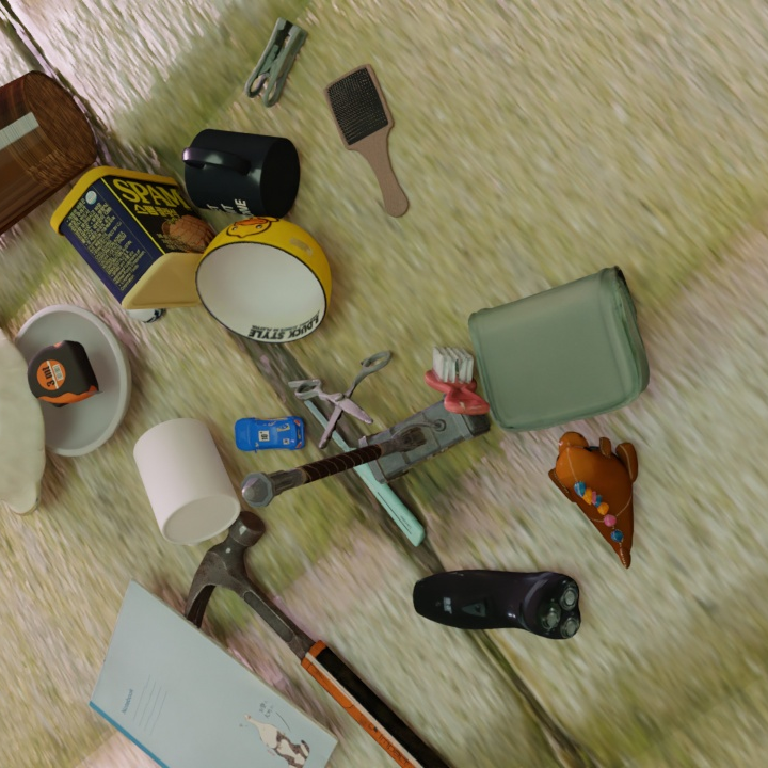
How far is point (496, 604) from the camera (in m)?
0.777
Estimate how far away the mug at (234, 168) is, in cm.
85.3
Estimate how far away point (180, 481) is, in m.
0.875
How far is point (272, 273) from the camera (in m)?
0.823
